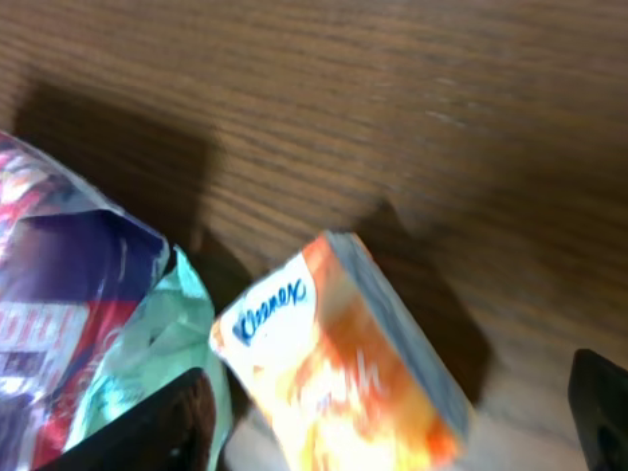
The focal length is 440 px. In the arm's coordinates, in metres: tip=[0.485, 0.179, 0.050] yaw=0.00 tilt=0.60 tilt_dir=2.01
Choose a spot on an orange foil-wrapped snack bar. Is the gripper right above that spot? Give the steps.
Orange foil-wrapped snack bar: at (318, 340)
Going straight down, the gripper lands at: (405, 375)
Gap right in the picture ≈ -0.026 m
Gap up in the picture ≈ 0.009 m
Picture right, in the arm's axes = (cos(yaw), sin(yaw)) = (cos(0.00), sin(0.00)) = (1.000, 0.000)
Picture up, in the arm's axes = (-sin(yaw), cos(yaw)) = (0.000, 1.000)
Move = gap right × picture right + gap up × picture up = -0.026 × (1.000, 0.000) + 0.009 × (0.000, 1.000) = (-0.026, 0.009) m
Goal = tip + move = (0.485, 0.179) + (-0.026, 0.009) = (0.459, 0.188) m
Length of the move = √((-0.026)² + 0.009²) = 0.028 m
Lined up (within 0.02 m)? 0.028 ≥ 0.02, so no
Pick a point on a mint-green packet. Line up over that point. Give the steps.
Mint-green packet: at (160, 346)
Going straight down, the gripper lands at: (405, 375)
Gap right in the picture ≈ -0.076 m
Gap up in the picture ≈ 0.005 m
Picture right, in the arm's axes = (cos(yaw), sin(yaw)) = (cos(0.00), sin(0.00)) = (1.000, 0.000)
Picture up, in the arm's axes = (-sin(yaw), cos(yaw)) = (0.000, 1.000)
Move = gap right × picture right + gap up × picture up = -0.076 × (1.000, 0.000) + 0.005 × (0.000, 1.000) = (-0.076, 0.005) m
Goal = tip + move = (0.485, 0.179) + (-0.076, 0.005) = (0.409, 0.184) m
Length of the move = √((-0.076)² + 0.005²) = 0.076 m
Lined up already (within 0.02 m)? 0.076 ≥ 0.02, so no
